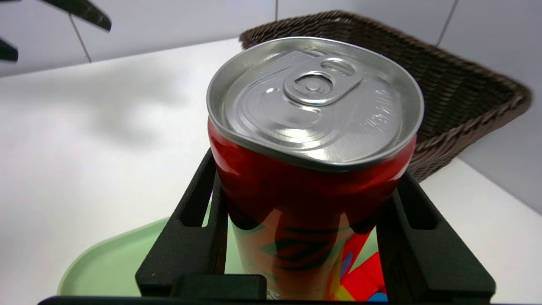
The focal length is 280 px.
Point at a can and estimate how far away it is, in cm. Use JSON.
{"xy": [315, 103], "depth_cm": 8.6}
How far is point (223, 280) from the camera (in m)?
0.065
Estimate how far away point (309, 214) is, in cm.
8.0
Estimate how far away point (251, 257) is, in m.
0.112
